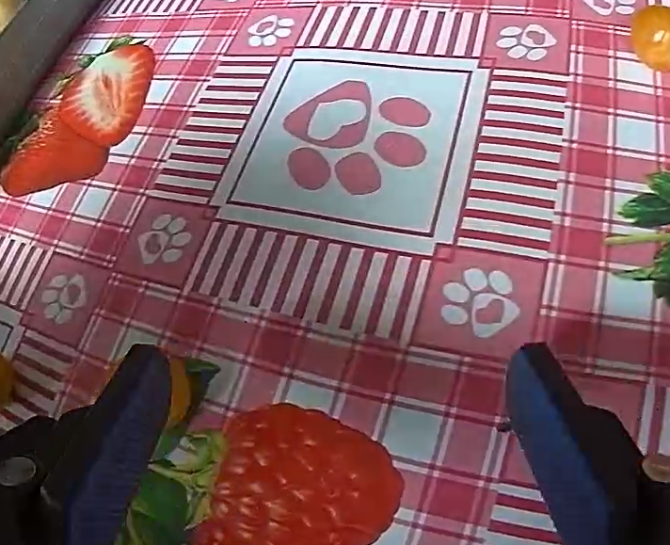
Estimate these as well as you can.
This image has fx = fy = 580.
| the spot at (x=7, y=29) vs the spot at (x=11, y=379) farther | The spot at (x=7, y=29) |
| the spot at (x=97, y=446) vs the spot at (x=235, y=178) farther | The spot at (x=235, y=178) |
| the spot at (x=215, y=24) vs the spot at (x=457, y=287) farther | The spot at (x=215, y=24) |
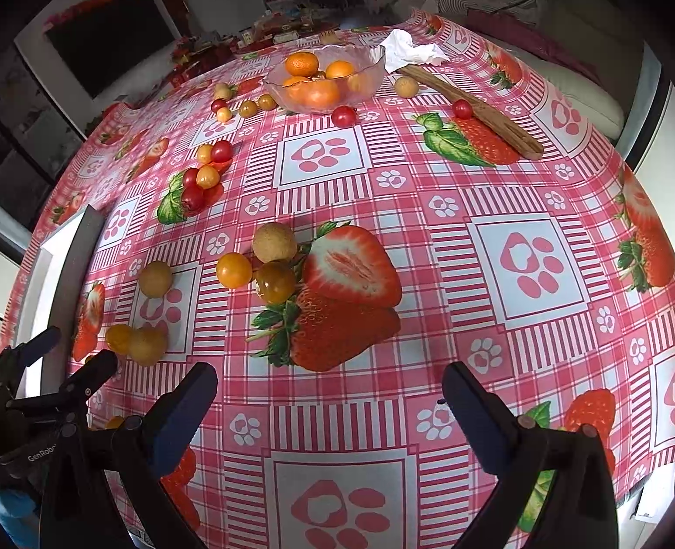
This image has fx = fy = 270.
| the spot at (x=414, y=100) vs the spot at (x=415, y=417) farther | The spot at (x=414, y=100) |
| the spot at (x=461, y=377) vs the spot at (x=254, y=128) farther | The spot at (x=254, y=128) |
| the spot at (x=469, y=138) vs the spot at (x=452, y=403) farther | The spot at (x=469, y=138) |
